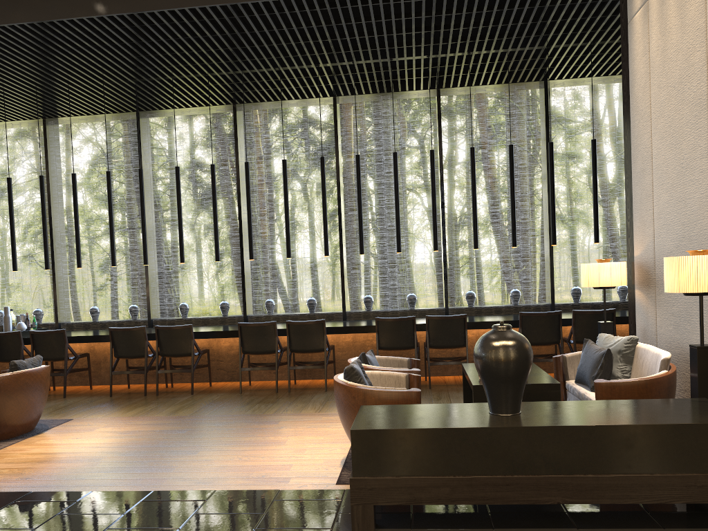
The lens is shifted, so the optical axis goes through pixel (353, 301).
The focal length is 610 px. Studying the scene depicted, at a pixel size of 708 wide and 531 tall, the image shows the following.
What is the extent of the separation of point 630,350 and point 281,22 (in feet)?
15.1

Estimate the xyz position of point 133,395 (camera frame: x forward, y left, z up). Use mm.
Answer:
(7339, 2640, -1120)

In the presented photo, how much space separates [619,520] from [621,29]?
4.35 metres

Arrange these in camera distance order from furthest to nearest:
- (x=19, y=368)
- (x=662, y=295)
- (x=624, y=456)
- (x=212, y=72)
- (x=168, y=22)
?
(x=212, y=72)
(x=168, y=22)
(x=19, y=368)
(x=662, y=295)
(x=624, y=456)

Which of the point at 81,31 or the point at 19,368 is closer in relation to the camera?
the point at 19,368

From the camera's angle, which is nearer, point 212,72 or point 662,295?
point 662,295

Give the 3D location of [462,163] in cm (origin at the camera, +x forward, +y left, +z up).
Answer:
(882, -156, 199)

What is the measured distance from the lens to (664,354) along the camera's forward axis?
4.12 metres

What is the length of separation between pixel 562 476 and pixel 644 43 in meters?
3.82

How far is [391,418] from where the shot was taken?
128 inches

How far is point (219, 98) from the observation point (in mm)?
8739

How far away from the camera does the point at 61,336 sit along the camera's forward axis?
292 inches

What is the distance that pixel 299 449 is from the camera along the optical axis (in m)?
4.65

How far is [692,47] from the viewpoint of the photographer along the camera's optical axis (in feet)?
13.5

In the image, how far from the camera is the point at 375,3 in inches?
240

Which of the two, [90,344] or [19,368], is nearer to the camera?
[19,368]

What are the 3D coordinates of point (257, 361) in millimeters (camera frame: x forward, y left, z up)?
(7959, 1254, -774)

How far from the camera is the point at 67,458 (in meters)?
4.67

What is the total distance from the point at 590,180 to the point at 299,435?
18.9 m

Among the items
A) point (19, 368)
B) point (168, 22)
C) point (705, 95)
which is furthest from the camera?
point (168, 22)

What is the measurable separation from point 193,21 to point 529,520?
18.8 feet

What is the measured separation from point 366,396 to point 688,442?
1805 millimetres

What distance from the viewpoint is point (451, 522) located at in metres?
3.13
